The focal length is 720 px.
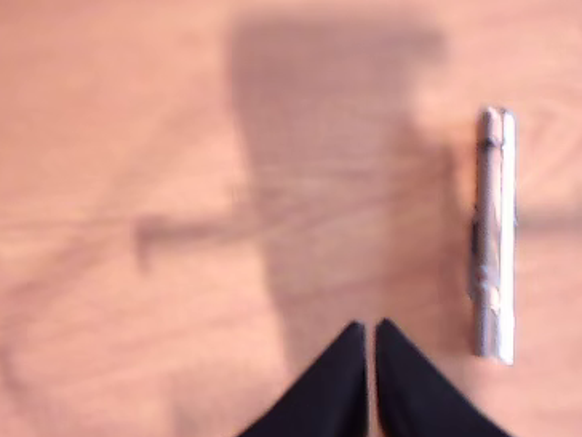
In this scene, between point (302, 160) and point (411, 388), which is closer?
point (411, 388)

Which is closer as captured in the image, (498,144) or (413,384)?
(413,384)

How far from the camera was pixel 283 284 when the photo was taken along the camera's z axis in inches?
13.28

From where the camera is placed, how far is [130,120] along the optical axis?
1.174ft

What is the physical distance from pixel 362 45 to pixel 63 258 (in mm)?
175

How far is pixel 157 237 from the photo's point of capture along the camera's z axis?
34.8cm

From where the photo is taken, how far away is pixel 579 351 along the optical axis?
31.6 cm

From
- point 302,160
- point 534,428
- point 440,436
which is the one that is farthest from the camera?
point 302,160

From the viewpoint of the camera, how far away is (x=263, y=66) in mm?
354

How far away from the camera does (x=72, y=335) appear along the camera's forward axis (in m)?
0.346

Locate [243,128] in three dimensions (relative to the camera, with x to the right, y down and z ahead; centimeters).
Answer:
(-2.3, -4.3, 35.0)

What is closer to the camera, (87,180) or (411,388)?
(411,388)

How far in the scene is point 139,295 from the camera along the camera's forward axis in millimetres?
345

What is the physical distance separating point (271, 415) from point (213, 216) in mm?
252

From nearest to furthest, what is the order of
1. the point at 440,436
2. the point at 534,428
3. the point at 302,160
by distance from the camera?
the point at 440,436, the point at 534,428, the point at 302,160

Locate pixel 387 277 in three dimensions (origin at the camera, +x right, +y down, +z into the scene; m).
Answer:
(0.045, 0.027, 0.332)

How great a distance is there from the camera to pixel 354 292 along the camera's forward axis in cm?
33.3

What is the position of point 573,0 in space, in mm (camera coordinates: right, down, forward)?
(137, -106, 339)

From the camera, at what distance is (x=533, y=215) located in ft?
1.074

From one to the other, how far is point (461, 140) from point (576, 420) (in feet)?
0.445

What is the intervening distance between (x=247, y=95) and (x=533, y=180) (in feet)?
0.468

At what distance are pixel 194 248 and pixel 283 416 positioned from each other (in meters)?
0.252

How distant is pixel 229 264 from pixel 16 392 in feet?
0.364
